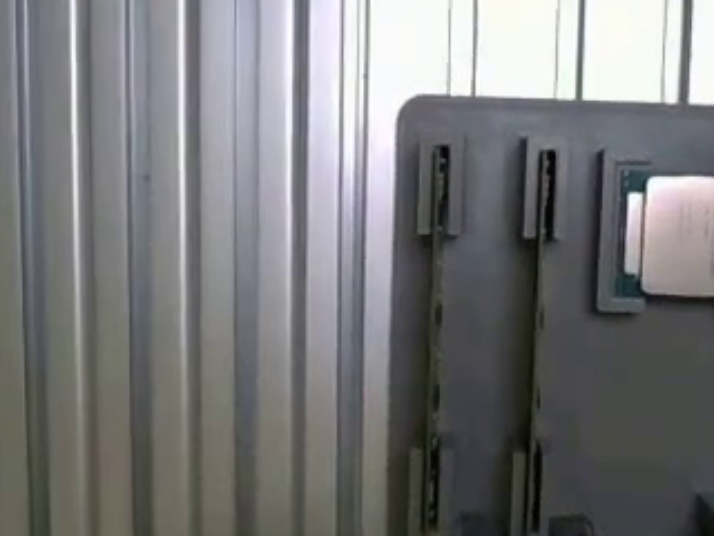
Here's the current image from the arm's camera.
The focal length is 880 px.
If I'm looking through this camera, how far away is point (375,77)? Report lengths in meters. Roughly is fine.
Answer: 0.33 m.
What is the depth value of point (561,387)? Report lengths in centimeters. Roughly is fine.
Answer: 32 cm.
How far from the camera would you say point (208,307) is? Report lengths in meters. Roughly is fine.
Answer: 0.34 m.
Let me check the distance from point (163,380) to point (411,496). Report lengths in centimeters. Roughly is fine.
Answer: 10 cm.
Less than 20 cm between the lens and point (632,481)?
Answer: No.
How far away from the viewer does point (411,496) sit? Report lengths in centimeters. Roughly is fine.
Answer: 32 cm.
